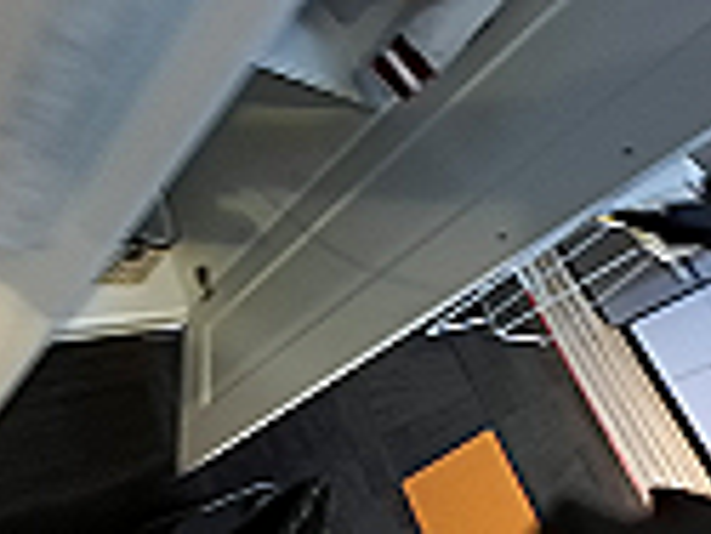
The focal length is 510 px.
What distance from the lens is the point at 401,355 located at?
1.845 m

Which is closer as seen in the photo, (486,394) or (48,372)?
(48,372)

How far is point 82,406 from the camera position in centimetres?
108.3

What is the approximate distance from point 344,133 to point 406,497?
109.9cm

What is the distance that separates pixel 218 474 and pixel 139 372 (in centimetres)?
29.8

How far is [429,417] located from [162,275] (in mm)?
1005

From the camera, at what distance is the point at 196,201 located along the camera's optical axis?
1.201 meters

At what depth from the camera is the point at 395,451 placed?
5.135ft

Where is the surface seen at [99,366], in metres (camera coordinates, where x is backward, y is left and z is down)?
(-1.150, 0.558, 0.219)

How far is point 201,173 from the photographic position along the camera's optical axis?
1184 mm

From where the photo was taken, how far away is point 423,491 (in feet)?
5.010

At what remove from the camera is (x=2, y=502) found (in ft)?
2.984

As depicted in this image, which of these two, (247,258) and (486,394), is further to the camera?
(486,394)

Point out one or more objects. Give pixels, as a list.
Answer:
- white door panel [492, 184]

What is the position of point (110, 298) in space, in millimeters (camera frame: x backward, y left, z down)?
(-1160, 536, 70)

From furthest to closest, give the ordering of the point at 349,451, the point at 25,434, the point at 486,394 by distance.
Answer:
1. the point at 486,394
2. the point at 349,451
3. the point at 25,434

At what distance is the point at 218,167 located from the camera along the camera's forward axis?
1.142m

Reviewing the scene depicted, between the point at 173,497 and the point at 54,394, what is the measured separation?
0.320 meters
